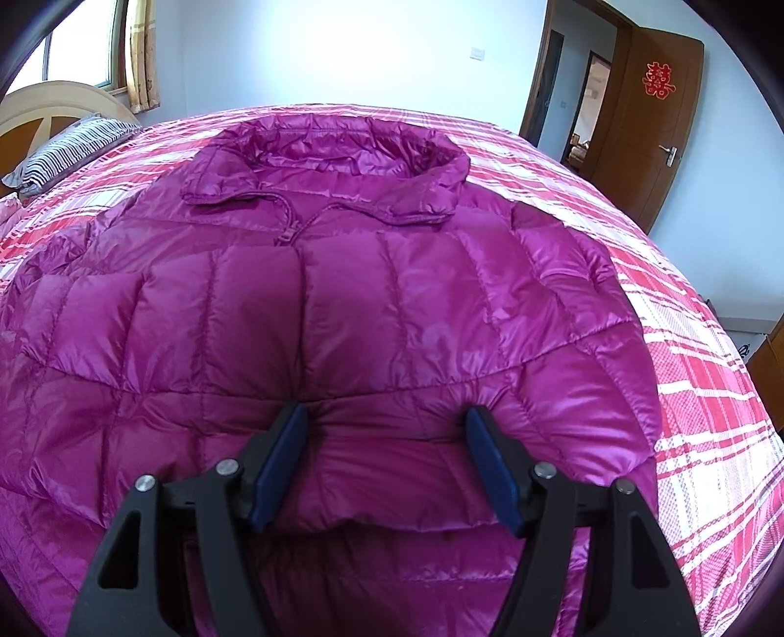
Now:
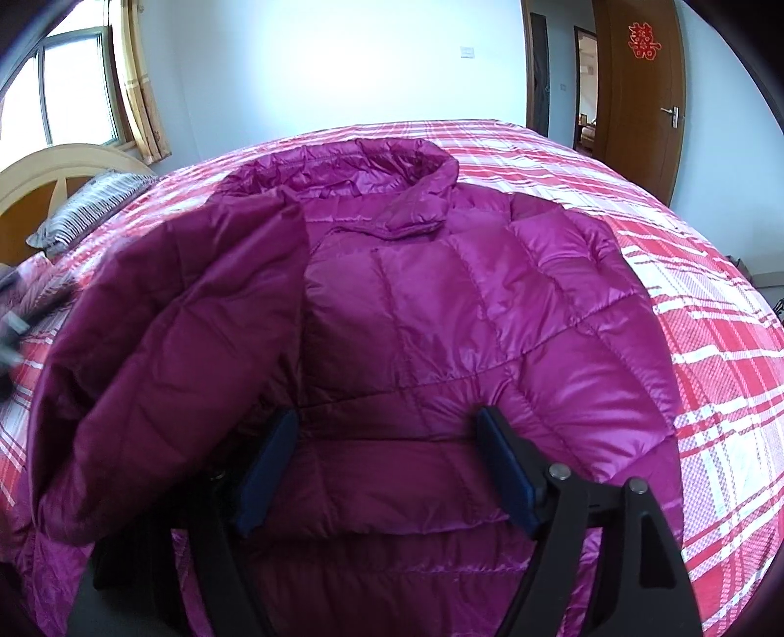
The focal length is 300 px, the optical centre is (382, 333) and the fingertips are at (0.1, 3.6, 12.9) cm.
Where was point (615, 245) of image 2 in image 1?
[613, 271]
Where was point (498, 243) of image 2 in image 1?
[505, 248]
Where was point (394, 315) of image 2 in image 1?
[399, 308]
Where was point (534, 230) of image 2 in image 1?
[539, 241]
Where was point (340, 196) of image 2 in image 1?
[338, 172]
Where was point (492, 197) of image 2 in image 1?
[495, 200]
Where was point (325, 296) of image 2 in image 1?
[326, 277]
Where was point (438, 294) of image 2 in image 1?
[447, 291]
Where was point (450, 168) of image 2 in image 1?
[462, 164]
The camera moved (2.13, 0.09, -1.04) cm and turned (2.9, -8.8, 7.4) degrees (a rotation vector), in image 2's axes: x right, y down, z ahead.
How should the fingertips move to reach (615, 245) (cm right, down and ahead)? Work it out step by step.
Same point in image 1: (613, 271)
Lens distortion: large, but it mostly cancels out here
With the camera's turn undone = (613, 271) rotated by (-2.9, 8.8, -7.4) degrees = (682, 243)
Disparity in x = 682 − 615 = 67 px
Pixels from centre = 682 − 382 = 300 px
Depth = (focal length × move right − pixels from centre × move ahead) / disparity = (300 × 2.13 − 300 × (-1.04)) / 67 = (639 − (-312)) / 67 = 951 / 67 = 14.2 cm
Right of the camera ≈ 14.8 cm
Down from the camera ≈ -5.6 cm
Offset = (right, down, depth) − fingertips = (14.8, -5.6, 14.2) − (0.1, 3.6, 12.9) = (14.7, -9.2, 1.3) cm
Between the fingers? no
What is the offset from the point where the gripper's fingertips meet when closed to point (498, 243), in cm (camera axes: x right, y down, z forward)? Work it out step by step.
Same point in image 1: (505, 248)
Lens distortion: small
With the camera's turn undone = (505, 248) rotated by (-2.9, 8.8, -7.4) degrees = (548, 239)
Disparity in x = 548 − 498 = 50 px
Pixels from centre = 548 − 382 = 166 px
Depth = (focal length × move right − pixels from centre × move ahead) / disparity = (300 × 2.13 − 166 × (-1.04)) / 50 = (639 − (-172.64)) / 50 = 811.64 / 50 = 16.2 cm
Right of the camera ≈ 6.8 cm
Down from the camera ≈ -5.3 cm
Offset = (right, down, depth) − fingertips = (6.8, -5.3, 16.2) − (0.1, 3.6, 12.9) = (6.7, -8.9, 3.3) cm
Between the fingers? no
